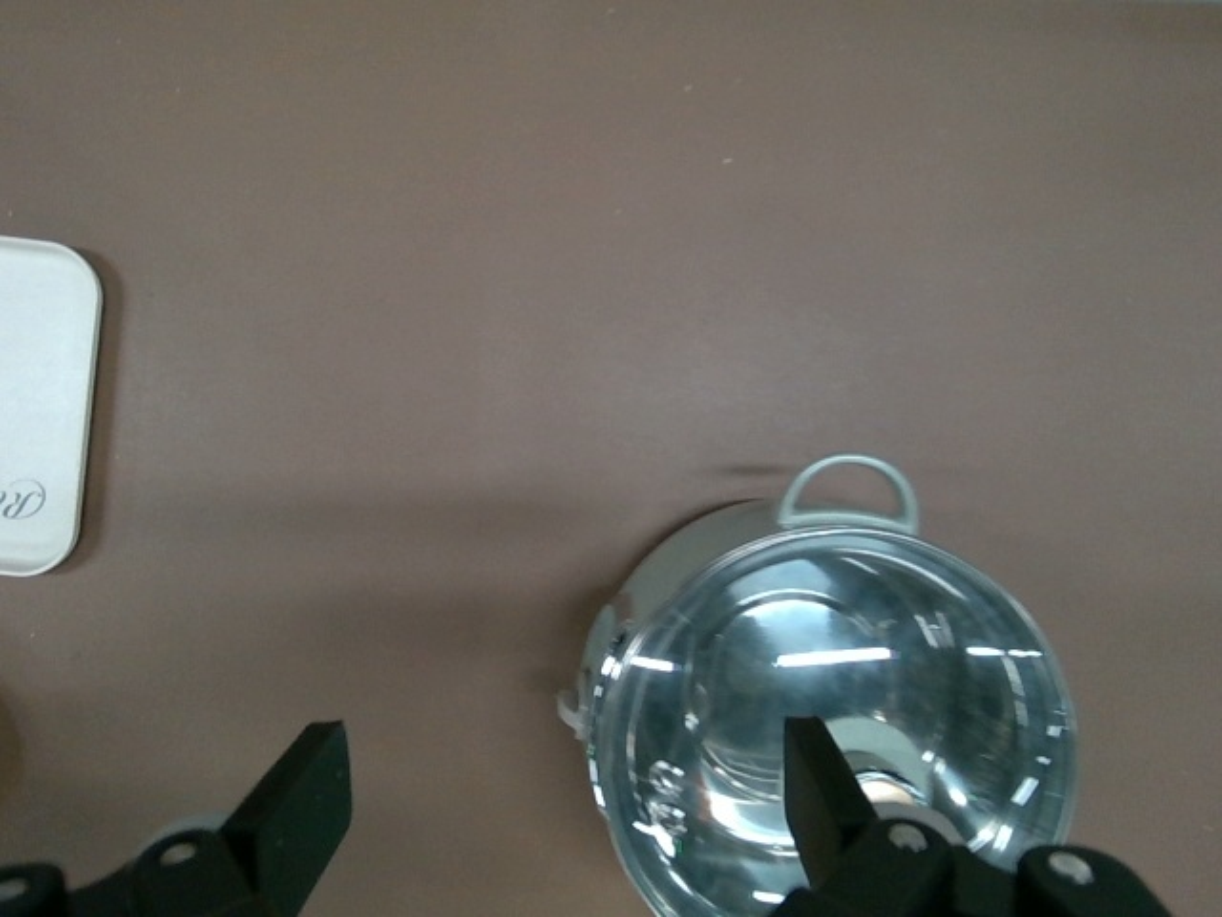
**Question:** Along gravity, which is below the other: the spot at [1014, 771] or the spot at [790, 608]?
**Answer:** the spot at [790, 608]

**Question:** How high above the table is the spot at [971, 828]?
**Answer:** 10.2 cm

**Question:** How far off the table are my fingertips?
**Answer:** 33.4 cm

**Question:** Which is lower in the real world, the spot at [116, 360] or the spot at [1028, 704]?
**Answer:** the spot at [116, 360]

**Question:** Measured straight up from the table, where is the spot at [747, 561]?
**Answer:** 12.3 cm

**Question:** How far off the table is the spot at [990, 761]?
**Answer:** 10.1 cm

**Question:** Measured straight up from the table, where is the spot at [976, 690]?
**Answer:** 9.4 cm

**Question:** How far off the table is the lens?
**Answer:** 49.7 cm

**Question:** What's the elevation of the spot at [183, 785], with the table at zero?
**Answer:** 0.0 cm

